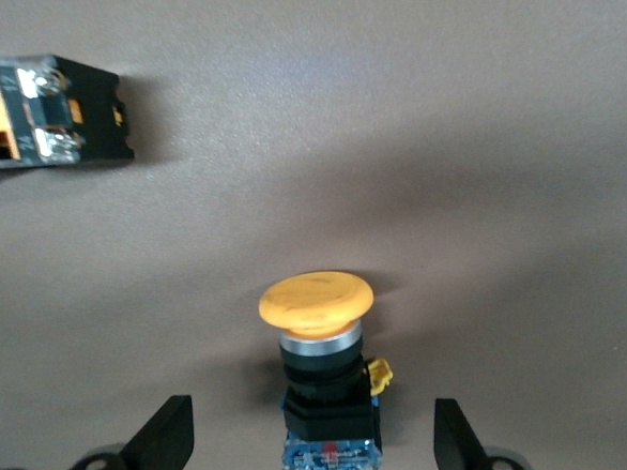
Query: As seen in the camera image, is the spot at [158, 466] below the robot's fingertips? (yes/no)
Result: Yes
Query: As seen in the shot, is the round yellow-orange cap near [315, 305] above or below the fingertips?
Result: Above
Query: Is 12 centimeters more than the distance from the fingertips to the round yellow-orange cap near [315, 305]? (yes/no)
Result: Yes
